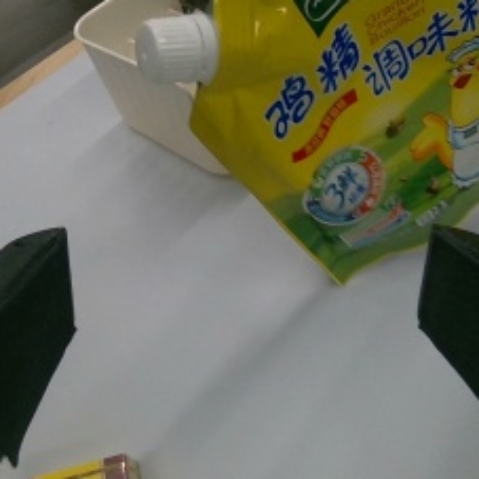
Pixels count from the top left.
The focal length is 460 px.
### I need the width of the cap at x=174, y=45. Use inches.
Roughly 1.0 inches

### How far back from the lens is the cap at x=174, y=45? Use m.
Roughly 0.137 metres

